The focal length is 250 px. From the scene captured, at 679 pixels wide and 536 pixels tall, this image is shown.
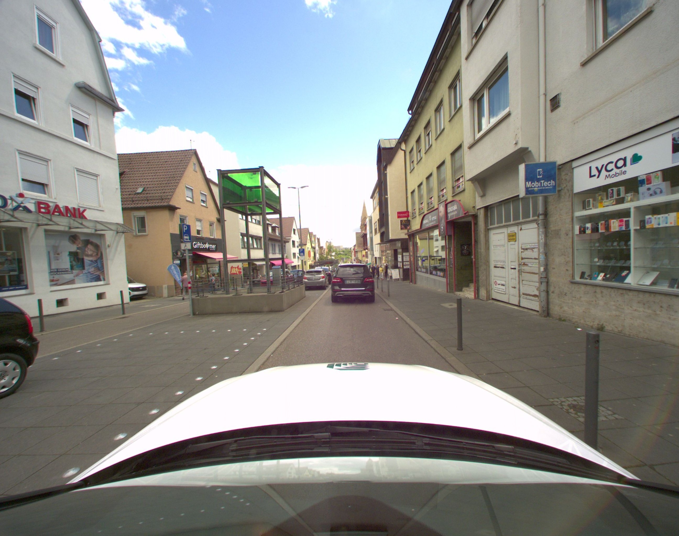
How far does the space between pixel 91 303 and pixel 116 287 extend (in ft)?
4.97

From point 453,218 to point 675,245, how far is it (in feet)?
20.0

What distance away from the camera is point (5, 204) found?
875 centimetres

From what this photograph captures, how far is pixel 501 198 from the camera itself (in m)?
7.48

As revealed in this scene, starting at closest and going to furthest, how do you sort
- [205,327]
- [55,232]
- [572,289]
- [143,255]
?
1. [572,289]
2. [205,327]
3. [55,232]
4. [143,255]

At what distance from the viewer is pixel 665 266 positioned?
4651 mm

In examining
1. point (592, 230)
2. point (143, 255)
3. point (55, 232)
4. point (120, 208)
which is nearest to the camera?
point (592, 230)

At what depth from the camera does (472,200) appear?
923 cm

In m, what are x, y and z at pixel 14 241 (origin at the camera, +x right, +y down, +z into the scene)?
(-14.18, -1.05, 10.93)

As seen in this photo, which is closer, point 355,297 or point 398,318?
point 398,318

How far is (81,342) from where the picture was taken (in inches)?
242

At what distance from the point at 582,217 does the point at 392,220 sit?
1684 centimetres

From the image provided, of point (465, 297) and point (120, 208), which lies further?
point (120, 208)

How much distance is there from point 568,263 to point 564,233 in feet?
2.11

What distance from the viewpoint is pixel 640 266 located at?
423 cm

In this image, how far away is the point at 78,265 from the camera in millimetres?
11943

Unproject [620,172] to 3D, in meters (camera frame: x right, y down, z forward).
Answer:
(4.68, -1.57, 4.29)

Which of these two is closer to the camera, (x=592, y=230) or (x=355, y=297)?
(x=592, y=230)

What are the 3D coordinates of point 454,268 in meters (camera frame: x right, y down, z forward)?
(4.77, 0.07, 10.95)

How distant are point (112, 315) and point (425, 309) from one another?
12.5m

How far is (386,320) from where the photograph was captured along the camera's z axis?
7152 mm

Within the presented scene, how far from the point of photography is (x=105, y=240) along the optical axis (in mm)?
13031

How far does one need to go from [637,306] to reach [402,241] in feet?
58.6
